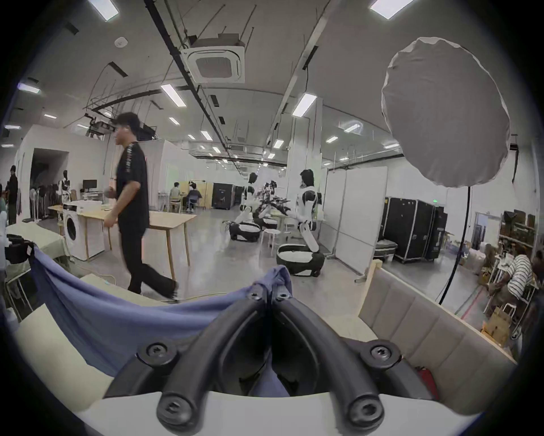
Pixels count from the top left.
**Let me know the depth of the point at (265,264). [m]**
Estimated at 2.57 m.

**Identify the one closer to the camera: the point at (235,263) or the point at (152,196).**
The point at (235,263) is closer.

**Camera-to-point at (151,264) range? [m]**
The depth is 1.94 m.

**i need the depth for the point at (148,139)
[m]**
Looks like 5.10 m.

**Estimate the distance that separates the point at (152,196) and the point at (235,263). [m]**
That's roughly 5.63 m.

